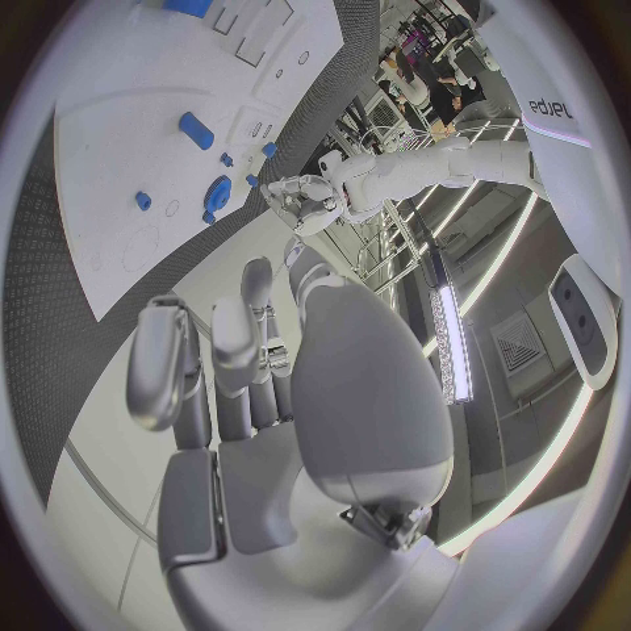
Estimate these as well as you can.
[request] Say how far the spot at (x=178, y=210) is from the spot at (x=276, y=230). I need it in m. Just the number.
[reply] 1.332
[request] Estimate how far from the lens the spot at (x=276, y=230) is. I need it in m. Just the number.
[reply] 1.447
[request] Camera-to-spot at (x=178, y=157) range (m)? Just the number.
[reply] 0.139
